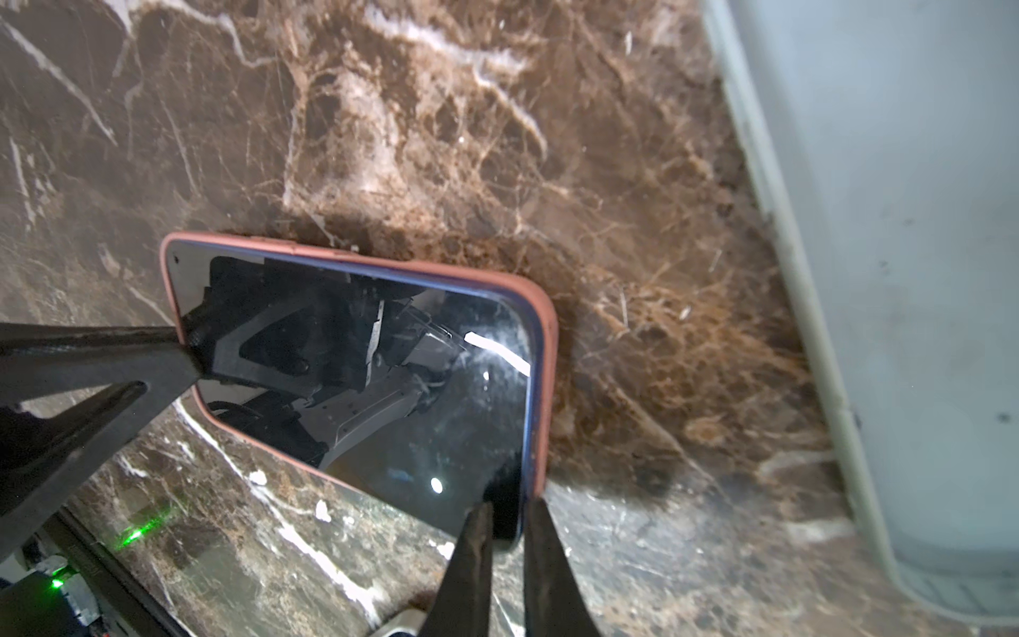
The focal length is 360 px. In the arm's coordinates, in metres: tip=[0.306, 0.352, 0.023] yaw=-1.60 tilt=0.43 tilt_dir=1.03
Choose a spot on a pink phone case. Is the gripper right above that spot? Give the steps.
Pink phone case: at (515, 284)
Going straight down, the gripper lands at: (506, 516)
Offset right in the picture ≈ -0.002 m
Offset up in the picture ≈ 0.057 m
Picture right, in the arm's axes = (cos(yaw), sin(yaw)) = (cos(-1.60), sin(-1.60)) = (-0.029, -1.000)
Picture up, in the arm's axes = (-sin(yaw), cos(yaw)) = (1.000, -0.029)
Move = offset right × picture right + offset up × picture up = -0.002 × (-0.029, -1.000) + 0.057 × (1.000, -0.029) = (0.057, 0.000) m
New position = tip + move = (0.306, 0.352) + (0.057, 0.000) = (0.363, 0.352) m
Length of the move = √(0.057² + 0.000²) = 0.057 m
Lined up (within 0.02 m)? 0.057 ≥ 0.02, so no
